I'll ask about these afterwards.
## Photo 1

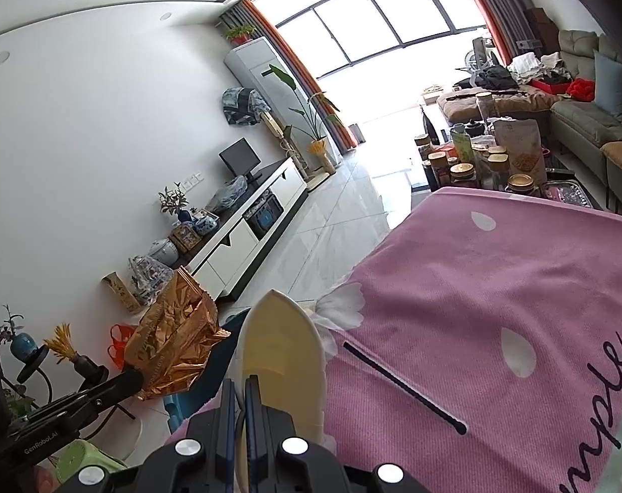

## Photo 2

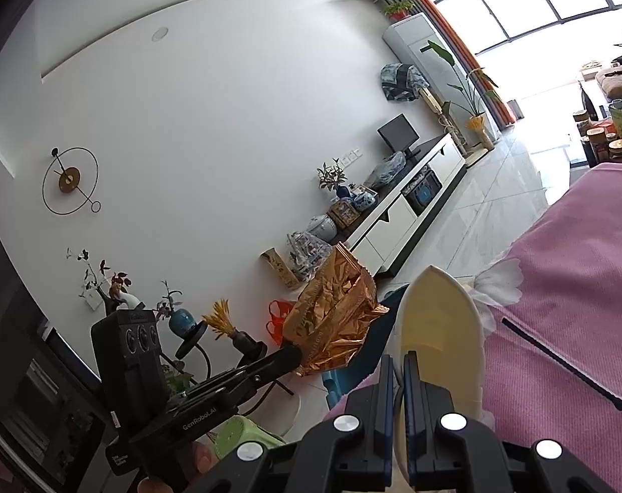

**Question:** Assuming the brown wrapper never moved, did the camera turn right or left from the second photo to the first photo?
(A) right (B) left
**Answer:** A

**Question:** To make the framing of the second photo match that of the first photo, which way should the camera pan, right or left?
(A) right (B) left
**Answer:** A

